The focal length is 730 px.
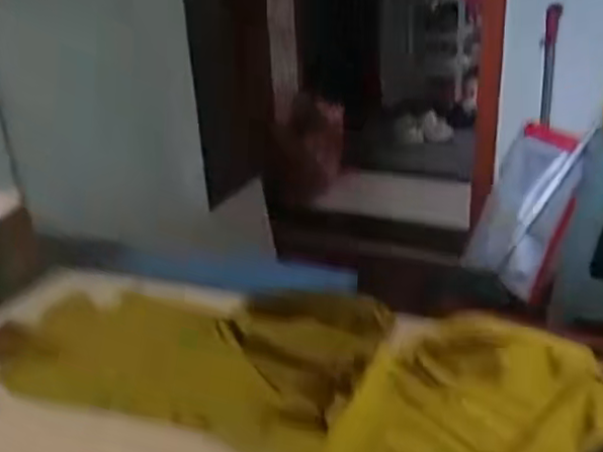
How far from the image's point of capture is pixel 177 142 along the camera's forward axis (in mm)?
614

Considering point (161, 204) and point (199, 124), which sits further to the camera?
point (161, 204)

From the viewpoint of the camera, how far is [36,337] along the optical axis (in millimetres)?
548

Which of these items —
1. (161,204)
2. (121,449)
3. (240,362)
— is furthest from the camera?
(161,204)

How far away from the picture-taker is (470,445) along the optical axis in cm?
41.0

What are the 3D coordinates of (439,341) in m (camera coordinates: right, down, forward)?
(0.102, 0.085, 0.529)

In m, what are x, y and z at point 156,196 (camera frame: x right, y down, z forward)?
(-0.133, -0.026, 0.685)

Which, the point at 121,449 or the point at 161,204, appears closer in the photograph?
the point at 121,449

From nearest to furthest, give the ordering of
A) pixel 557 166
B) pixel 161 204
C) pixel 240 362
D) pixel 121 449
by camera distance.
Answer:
pixel 121 449, pixel 240 362, pixel 161 204, pixel 557 166

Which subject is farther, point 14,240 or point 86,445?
point 14,240

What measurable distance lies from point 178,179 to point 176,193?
2.1 centimetres

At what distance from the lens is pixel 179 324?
564mm

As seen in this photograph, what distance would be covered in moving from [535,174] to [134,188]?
164.7 centimetres

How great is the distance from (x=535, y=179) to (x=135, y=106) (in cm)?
172.4

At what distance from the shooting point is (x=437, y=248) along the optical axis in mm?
2663

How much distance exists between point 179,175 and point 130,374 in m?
0.189

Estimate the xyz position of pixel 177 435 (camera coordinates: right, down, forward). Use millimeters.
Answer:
(-76, 129, 447)

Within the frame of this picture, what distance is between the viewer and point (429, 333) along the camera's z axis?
53.1cm

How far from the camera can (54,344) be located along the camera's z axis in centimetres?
54.7

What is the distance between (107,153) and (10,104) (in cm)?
9.1

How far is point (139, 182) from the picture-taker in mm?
671

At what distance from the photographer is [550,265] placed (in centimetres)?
194.2

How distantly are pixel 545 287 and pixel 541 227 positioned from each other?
0.231 meters
